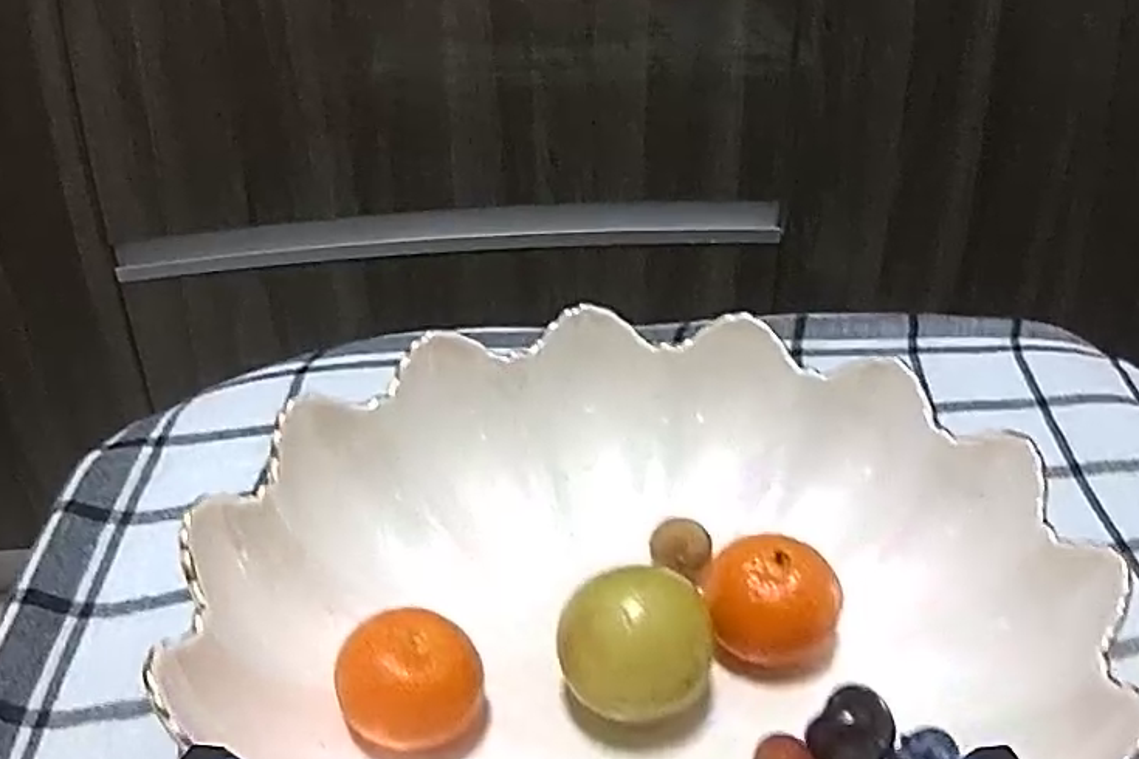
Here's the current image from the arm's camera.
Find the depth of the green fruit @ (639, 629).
Its depth is about 10.5 in.
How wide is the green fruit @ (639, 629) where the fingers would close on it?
Maybe 1.8 in.
